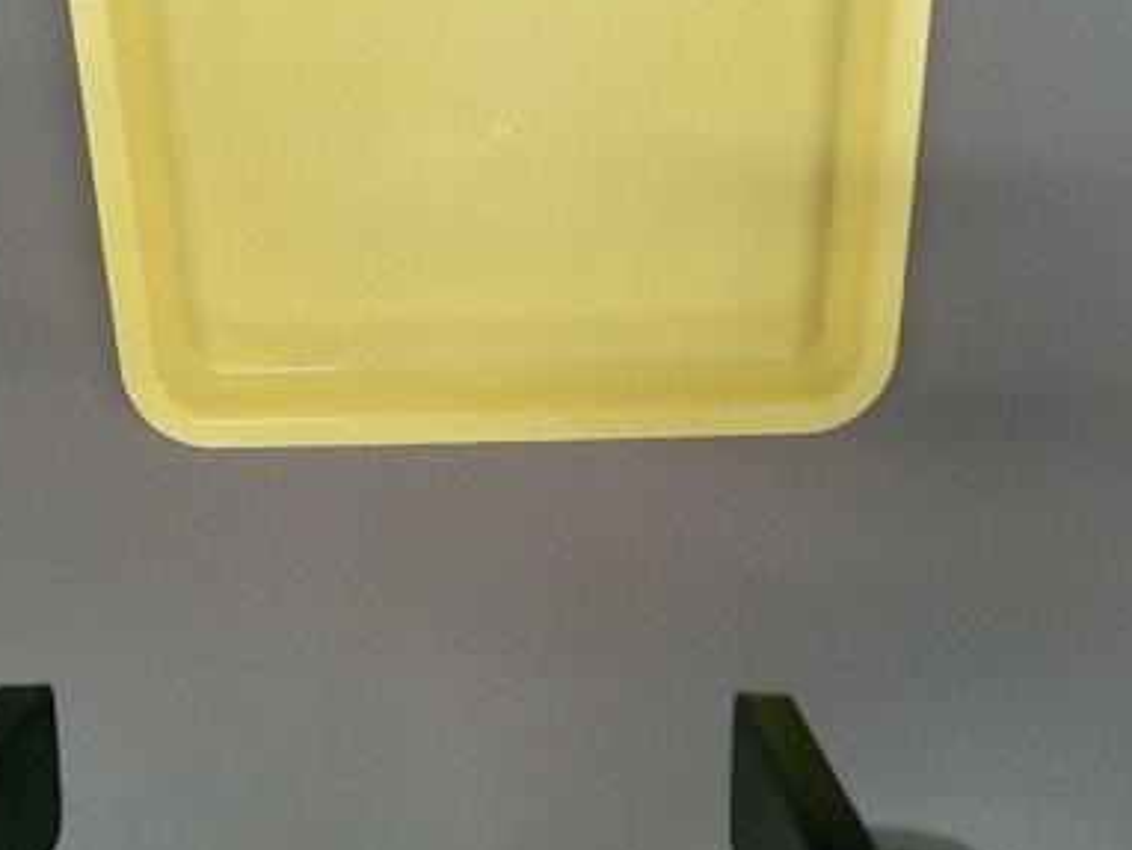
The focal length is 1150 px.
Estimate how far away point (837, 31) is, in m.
0.47
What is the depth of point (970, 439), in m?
0.53
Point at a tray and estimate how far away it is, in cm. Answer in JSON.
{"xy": [508, 410], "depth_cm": 50.6}
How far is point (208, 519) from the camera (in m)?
0.55
